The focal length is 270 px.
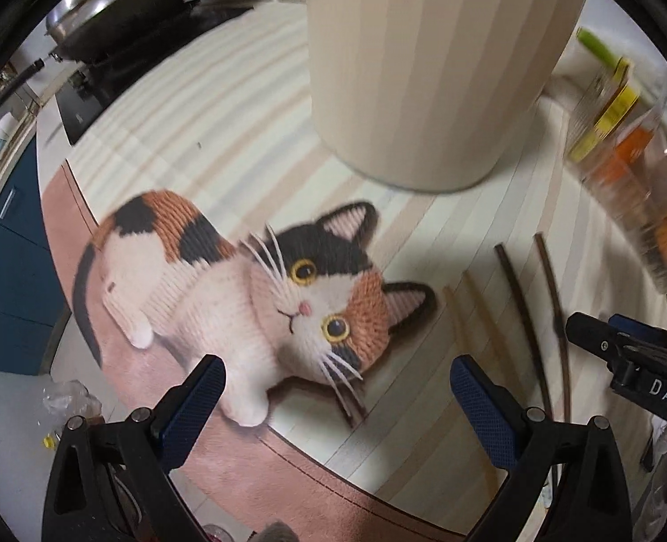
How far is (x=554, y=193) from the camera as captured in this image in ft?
0.59

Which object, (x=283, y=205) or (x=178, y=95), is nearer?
(x=283, y=205)

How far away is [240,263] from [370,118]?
118mm

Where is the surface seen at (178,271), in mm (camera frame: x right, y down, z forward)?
(-108, 0, 168)

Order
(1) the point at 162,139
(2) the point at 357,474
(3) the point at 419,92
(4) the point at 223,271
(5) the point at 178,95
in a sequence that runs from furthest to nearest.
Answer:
(5) the point at 178,95, (1) the point at 162,139, (4) the point at 223,271, (2) the point at 357,474, (3) the point at 419,92

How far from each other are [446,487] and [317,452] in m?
0.09

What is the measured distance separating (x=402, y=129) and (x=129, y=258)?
214 mm

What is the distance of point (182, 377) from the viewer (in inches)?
5.80

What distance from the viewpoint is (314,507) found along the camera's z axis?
122 millimetres

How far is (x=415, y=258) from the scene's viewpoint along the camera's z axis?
16.6 centimetres

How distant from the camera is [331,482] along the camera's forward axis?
0.418 ft

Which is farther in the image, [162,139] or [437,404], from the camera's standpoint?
[162,139]

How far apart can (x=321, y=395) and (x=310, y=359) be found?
2.2cm

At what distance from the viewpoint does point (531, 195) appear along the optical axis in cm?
17.9

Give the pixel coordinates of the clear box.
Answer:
(637,162)

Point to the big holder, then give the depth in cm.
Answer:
(437, 73), 8.8 cm

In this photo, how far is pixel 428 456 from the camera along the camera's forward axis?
0.13 meters

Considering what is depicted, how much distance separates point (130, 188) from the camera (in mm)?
193

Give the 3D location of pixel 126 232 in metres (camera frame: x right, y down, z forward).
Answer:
(-0.175, -0.034, 0.180)
